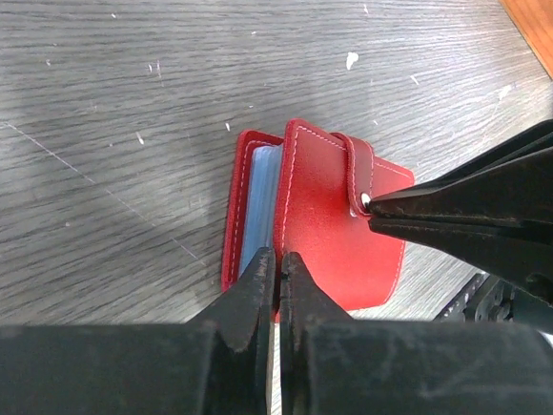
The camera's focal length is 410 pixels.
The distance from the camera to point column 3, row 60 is 10 centimeters.
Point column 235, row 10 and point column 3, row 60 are 8 centimeters apart.
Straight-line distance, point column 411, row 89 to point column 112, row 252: 19 centimeters.
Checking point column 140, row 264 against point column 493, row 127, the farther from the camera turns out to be point column 493, row 127.
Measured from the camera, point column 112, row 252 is 13 centimeters away.
